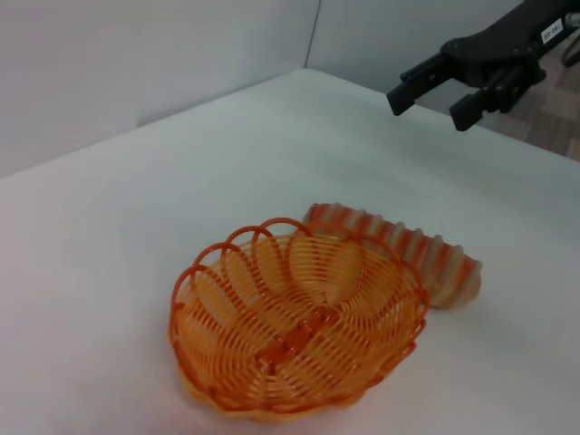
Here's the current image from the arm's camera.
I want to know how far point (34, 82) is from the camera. Around 42.1 centimeters.
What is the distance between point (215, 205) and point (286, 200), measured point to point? Around 6.6 centimeters.
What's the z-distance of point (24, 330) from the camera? Around 31.4 centimeters.
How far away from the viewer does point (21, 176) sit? Around 44.6 centimeters.
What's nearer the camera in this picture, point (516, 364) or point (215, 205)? Point (516, 364).
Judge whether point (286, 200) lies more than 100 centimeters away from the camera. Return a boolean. False
